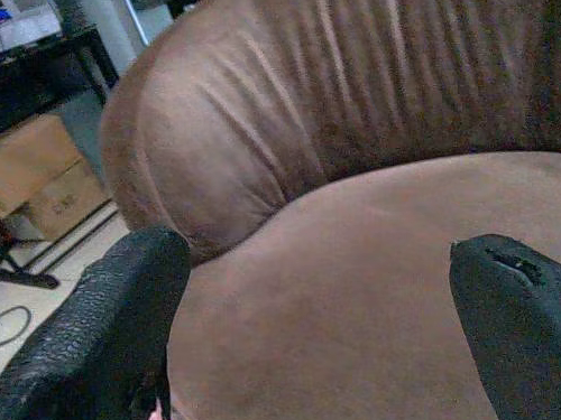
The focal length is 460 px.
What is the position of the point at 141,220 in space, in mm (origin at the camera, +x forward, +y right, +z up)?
(622, -189, -14)

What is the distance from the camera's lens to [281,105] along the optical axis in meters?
0.719

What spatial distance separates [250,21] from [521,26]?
1.272 feet

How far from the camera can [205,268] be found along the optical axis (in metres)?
0.647

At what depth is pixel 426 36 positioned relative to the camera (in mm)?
668

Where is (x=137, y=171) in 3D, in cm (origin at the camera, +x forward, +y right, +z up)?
(61.4, -19.3, 5.1)

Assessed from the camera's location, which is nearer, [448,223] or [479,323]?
[479,323]

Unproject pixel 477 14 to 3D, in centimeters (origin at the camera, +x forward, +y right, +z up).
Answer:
(63.5, 27.3, 27.3)

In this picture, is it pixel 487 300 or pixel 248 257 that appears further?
pixel 248 257

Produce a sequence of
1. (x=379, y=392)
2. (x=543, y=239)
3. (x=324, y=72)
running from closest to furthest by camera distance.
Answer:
(x=379, y=392) → (x=543, y=239) → (x=324, y=72)

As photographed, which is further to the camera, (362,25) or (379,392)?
(362,25)

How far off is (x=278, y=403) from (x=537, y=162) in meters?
0.479

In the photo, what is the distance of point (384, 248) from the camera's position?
1.729ft

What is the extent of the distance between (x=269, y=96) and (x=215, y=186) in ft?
0.556

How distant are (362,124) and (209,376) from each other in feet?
1.477

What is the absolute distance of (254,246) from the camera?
64.4 centimetres

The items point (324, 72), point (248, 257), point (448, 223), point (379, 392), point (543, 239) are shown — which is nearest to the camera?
point (379, 392)

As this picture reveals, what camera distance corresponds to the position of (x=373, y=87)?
0.705 metres

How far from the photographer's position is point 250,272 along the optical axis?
0.577 metres

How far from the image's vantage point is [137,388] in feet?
0.226

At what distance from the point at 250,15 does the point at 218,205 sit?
30.9 centimetres

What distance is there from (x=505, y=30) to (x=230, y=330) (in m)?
0.538

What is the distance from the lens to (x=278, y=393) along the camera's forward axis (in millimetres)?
412
